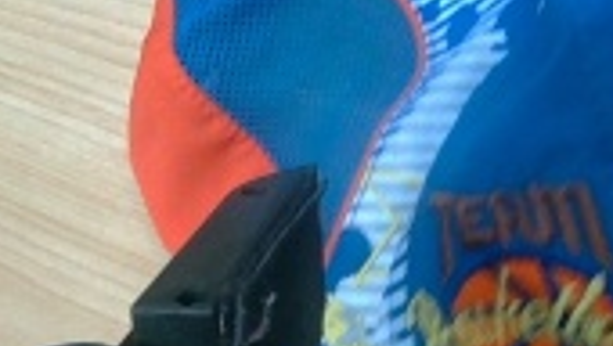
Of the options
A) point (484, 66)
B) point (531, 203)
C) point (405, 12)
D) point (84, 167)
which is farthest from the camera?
point (84, 167)

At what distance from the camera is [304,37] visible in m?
0.192

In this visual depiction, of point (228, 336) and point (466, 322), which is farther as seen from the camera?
point (466, 322)

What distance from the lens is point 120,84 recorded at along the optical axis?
0.810 feet

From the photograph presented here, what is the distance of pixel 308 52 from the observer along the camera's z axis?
0.192 metres

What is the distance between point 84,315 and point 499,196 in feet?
0.451

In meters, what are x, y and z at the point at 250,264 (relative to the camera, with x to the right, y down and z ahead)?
(-0.005, 0.009, 0.079)

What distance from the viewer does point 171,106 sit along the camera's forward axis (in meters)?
0.199

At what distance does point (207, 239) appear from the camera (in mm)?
84

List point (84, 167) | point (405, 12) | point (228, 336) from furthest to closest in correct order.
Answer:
1. point (84, 167)
2. point (405, 12)
3. point (228, 336)

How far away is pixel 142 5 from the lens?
0.258 metres

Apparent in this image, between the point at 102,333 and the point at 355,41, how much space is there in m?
0.099

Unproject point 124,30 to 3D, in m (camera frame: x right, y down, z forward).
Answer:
(-0.053, -0.043, 0.256)

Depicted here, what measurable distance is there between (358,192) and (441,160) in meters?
0.033

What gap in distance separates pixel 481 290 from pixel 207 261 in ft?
0.184

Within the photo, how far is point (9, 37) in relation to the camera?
26.8cm

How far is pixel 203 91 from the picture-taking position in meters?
0.196

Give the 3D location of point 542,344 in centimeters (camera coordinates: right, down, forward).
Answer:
(3.7, 2.7, 11.7)

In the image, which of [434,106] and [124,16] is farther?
[124,16]

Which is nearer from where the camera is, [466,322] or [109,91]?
[466,322]

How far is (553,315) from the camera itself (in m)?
0.114

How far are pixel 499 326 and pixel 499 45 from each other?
62 mm

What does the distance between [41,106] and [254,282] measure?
191mm
